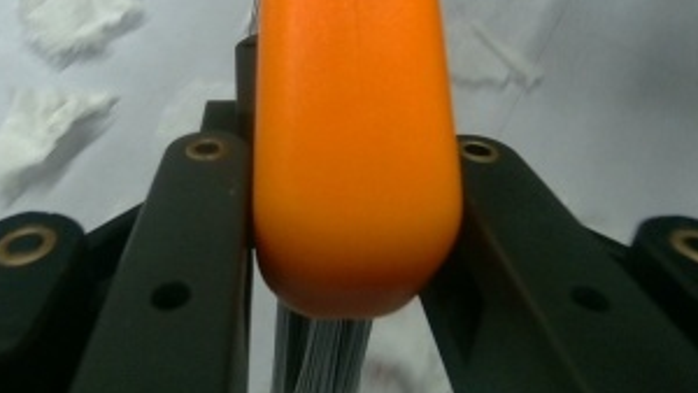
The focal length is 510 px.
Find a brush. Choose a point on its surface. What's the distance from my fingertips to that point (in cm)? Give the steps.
Where the fingertips would meet: at (301, 101), depth ≈ 10.8 cm
Brush: at (354, 112), depth ≈ 7.3 cm
Forward = object depth - fingertip depth = 7.3 - 10.8 = -3.5 cm
Right of the fingertips ≈ 0.6 cm
Down from the fingertips ≈ 0.3 cm
Total distance = √(forward² + right² + down²) = √((-3.5)² + 0.6² + 0.3²) = 3.6 cm
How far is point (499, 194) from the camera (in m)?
0.07
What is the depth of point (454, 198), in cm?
7.0
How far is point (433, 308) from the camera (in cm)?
8.0
